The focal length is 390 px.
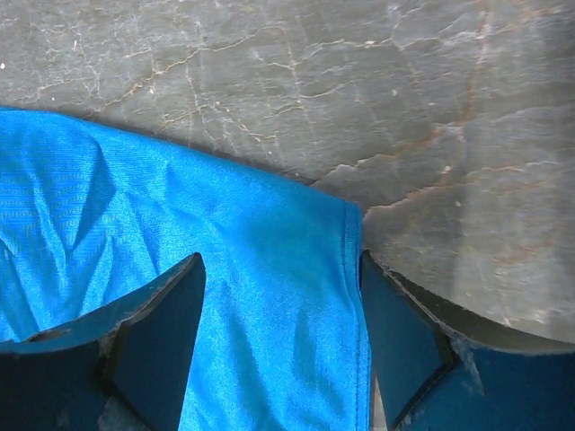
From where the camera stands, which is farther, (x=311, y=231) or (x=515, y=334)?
(x=311, y=231)

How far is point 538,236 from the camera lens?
0.15 metres

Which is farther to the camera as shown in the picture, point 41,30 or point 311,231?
point 41,30

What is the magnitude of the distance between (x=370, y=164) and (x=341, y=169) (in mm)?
12

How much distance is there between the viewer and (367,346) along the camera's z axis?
0.17 meters

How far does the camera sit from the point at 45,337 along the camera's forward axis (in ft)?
0.24

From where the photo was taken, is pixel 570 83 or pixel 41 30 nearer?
pixel 570 83

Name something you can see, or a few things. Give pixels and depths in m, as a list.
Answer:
- napkin (131, 215): 0.188 m

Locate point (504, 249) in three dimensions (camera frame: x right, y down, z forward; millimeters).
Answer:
(86, 13, 154)

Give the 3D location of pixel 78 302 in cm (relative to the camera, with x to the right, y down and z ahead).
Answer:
(-10.9, 4.5, 20.2)

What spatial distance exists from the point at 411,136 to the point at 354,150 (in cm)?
2.3

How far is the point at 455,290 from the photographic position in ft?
0.53

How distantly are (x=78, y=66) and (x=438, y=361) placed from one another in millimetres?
199

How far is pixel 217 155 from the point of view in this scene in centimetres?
17.5

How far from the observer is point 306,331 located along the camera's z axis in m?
0.17

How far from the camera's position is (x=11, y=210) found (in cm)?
20.3

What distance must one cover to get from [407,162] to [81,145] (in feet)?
0.50

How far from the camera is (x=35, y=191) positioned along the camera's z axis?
19.8 centimetres
